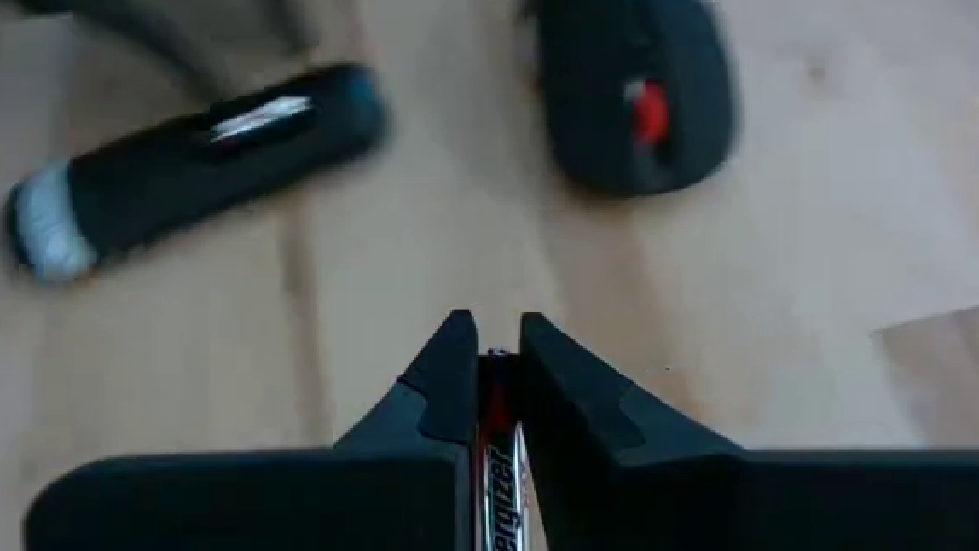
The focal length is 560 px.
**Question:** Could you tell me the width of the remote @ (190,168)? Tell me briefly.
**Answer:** Best guess: 3.5 centimeters.

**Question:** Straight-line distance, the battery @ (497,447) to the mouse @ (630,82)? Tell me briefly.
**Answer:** Roughly 11.8 centimeters in a straight line.

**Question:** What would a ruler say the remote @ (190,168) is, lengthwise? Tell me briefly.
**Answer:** Maybe 13.3 centimeters.

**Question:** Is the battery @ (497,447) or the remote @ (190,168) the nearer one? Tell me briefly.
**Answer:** The closer one is the battery.

